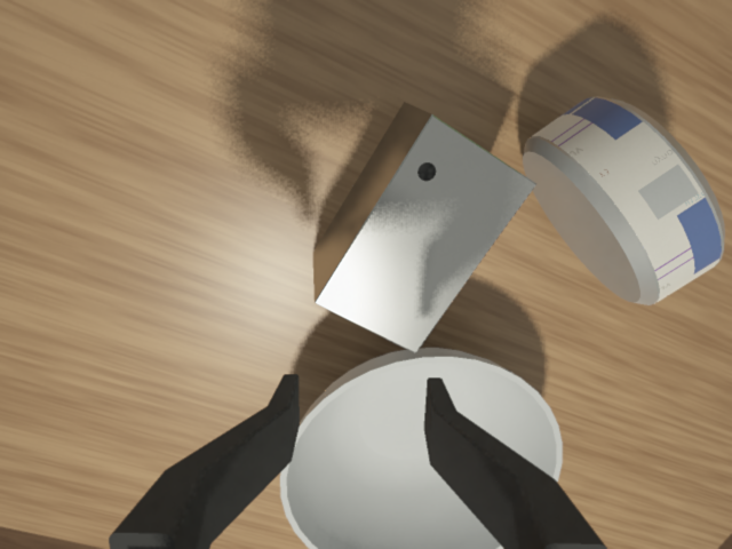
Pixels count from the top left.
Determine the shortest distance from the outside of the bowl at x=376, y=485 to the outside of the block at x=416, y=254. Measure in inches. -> 0.3 inches
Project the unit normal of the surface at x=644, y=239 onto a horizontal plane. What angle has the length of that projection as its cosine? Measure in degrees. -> 82 degrees
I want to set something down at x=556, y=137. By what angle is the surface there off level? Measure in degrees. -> 81 degrees
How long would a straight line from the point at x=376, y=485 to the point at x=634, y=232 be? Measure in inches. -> 8.2 inches
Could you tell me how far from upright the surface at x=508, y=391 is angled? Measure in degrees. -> 32 degrees
